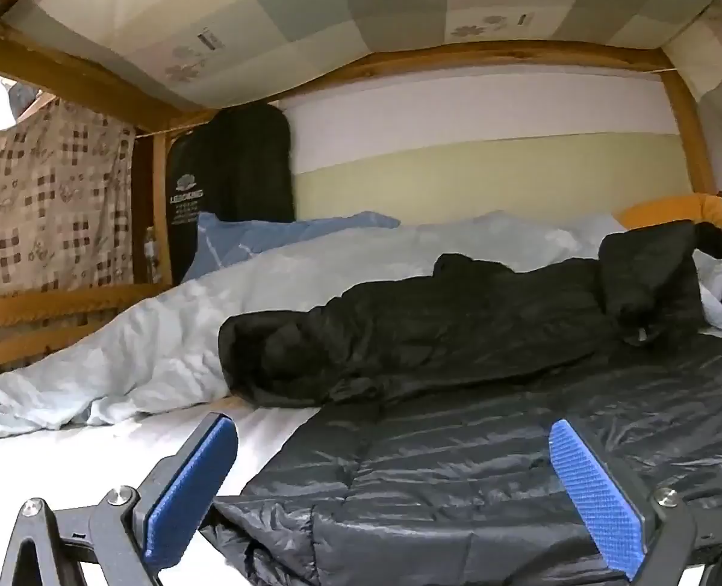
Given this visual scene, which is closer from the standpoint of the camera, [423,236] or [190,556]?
[190,556]

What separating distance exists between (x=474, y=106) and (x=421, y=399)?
0.999 metres

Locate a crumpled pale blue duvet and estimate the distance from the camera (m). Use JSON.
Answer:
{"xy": [164, 330], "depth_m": 0.666}

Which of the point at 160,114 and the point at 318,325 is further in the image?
the point at 160,114

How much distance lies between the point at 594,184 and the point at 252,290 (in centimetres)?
104.8

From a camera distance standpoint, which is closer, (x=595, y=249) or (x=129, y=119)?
(x=595, y=249)

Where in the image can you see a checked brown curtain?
(32, 192)

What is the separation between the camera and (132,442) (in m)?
0.385

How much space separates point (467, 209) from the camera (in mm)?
1066

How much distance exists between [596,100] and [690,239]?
2.780ft

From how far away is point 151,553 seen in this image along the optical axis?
0.055 m

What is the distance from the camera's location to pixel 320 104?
1.132 meters

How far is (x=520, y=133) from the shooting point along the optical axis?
3.360ft

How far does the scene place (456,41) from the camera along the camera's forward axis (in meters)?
0.923

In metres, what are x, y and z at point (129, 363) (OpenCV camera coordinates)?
(-0.437, 0.124, 0.588)

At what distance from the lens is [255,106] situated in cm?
110.4

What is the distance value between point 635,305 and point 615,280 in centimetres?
5.5

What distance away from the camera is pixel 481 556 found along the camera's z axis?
126mm

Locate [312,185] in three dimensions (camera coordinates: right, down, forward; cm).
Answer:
(-15.8, -34.9, 115.9)
